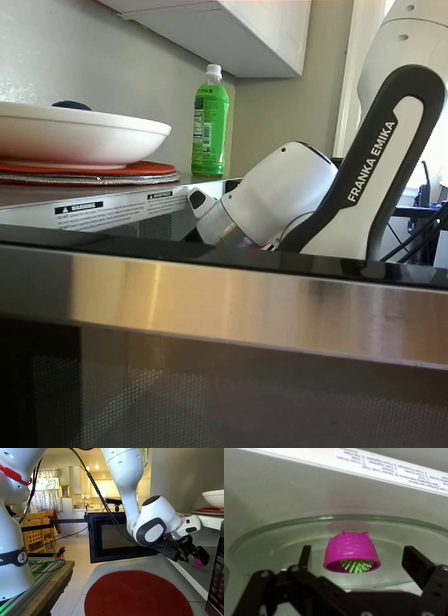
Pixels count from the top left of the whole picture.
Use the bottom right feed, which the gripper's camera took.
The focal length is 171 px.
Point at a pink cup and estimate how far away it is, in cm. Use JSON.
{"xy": [351, 547], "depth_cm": 17.2}
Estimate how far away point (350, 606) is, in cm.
7.3
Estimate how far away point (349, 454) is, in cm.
14.8
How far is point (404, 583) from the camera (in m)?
0.429
